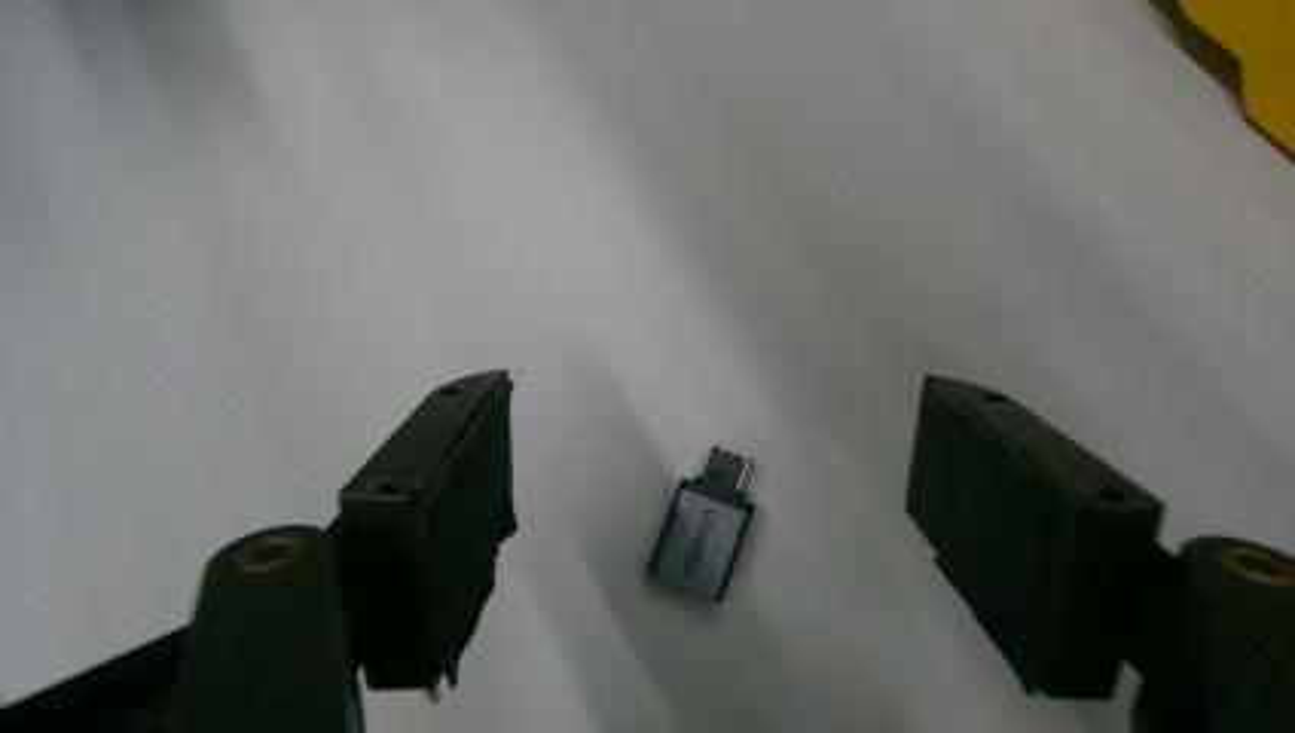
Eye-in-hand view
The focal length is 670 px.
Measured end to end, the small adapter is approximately 2.5 centimeters.
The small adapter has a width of 1.3 centimeters.
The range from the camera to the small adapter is 11.9 centimeters.
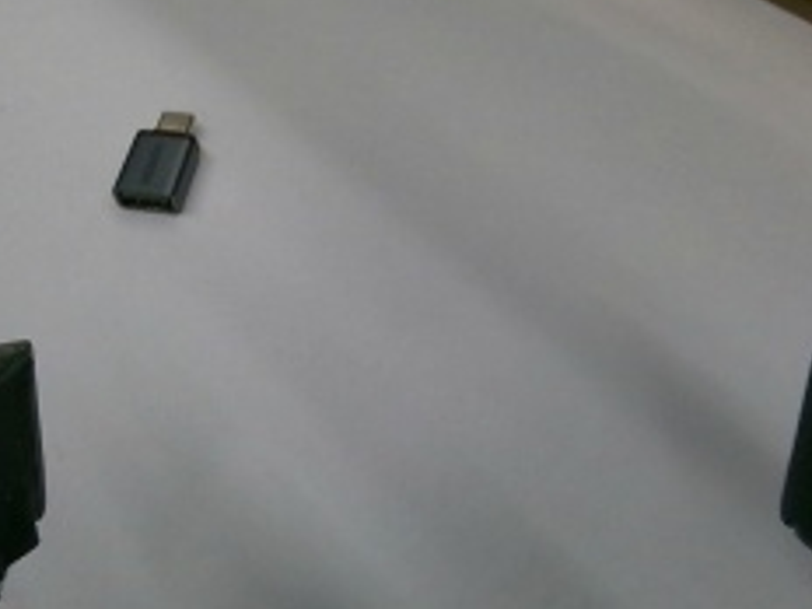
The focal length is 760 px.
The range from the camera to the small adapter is 16.5 centimeters.
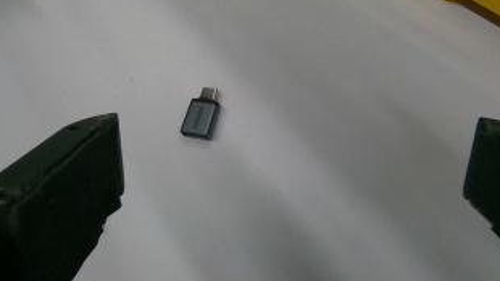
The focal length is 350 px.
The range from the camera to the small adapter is 17.0 centimeters.
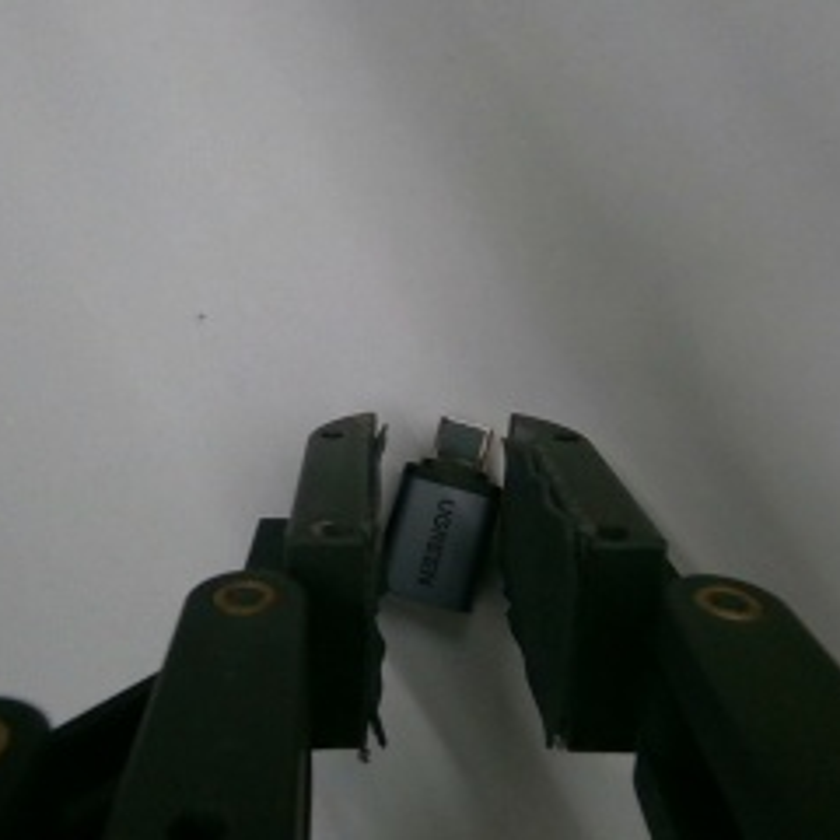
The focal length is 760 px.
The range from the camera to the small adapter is 10.2 centimeters.
